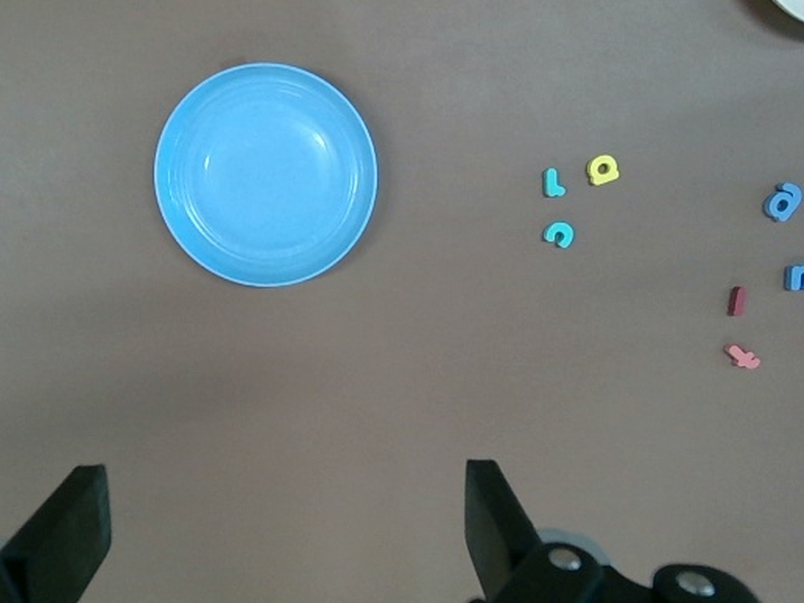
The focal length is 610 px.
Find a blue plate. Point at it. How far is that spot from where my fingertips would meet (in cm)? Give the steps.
Where the fingertips would meet: at (291, 476), depth ≈ 16.4 cm
Blue plate: at (267, 156), depth ≈ 54.7 cm
Forward = object depth - fingertip depth = 54.7 - 16.4 = 38.3 cm
Right of the fingertips ≈ -4.5 cm
Down from the fingertips ≈ -14.5 cm
Total distance = √(forward² + right² + down²) = √(38.3² + (-4.5)² + (-14.5)²) = 41.2 cm
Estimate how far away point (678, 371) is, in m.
0.58
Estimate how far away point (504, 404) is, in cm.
58.9
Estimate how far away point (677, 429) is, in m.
0.59
